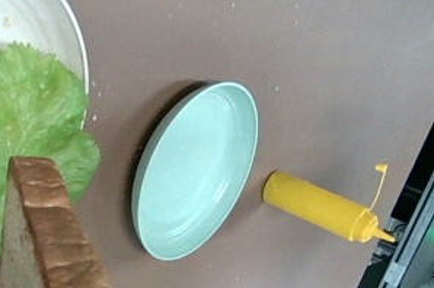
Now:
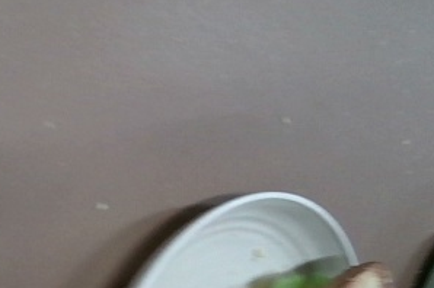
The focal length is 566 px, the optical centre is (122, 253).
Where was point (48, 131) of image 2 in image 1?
out of view
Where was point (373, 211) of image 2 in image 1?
[127, 33]
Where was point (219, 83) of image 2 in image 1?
out of view
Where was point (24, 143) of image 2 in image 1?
out of view
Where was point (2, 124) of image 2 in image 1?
out of view
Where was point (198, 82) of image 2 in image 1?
out of view
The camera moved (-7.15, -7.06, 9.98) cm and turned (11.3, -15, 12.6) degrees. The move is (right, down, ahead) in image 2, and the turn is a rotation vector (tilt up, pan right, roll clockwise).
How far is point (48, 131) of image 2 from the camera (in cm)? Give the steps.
Match in image 1: out of view, so can't triangulate
Estimated depth: about 22.2 cm
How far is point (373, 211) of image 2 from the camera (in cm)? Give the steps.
Match in image 1: (127, 33)
Lens distortion: small
Corrected for the turn = (127, 33) rotated by (-11.3, 15, -12.6) degrees = (238, 137)
Shift in x = 238 - 373 = -135 px
Pixels from centre = 238 - 122 = 116 px
Depth = (focal length * move right - pixels from centre * move ahead) / shift = (566 * (-7.15) - 116 * 9.98) / (-135) = (-4046.9 - 1157.68) / (-135) = -5204.58 / (-135) = 38.6 cm
